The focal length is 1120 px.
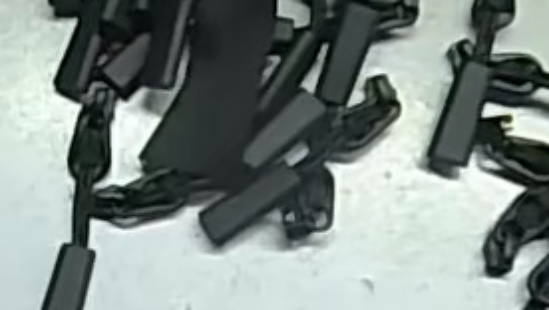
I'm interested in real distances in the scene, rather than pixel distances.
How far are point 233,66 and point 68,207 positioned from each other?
0.050m

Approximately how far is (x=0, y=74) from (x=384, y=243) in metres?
0.099

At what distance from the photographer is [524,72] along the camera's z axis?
0.263 metres

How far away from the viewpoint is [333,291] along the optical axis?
0.254 metres

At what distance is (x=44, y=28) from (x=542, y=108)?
12.0 centimetres

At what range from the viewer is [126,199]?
25.1cm

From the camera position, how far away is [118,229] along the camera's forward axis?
0.254 m

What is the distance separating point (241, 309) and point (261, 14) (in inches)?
2.61

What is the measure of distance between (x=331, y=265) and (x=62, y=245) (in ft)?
0.200

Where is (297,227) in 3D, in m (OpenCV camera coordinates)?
(0.005, 0.016, 0.251)

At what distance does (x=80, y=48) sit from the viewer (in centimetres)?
26.0

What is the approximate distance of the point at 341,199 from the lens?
0.852 ft

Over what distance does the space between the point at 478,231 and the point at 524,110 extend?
0.031m

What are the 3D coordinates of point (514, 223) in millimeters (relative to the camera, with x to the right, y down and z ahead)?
(54, 15, 255)

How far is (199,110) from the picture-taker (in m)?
0.257

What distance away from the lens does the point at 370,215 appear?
26.0 centimetres

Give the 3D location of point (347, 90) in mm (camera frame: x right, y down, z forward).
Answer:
(17, -15, 262)

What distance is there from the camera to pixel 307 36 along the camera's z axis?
261mm
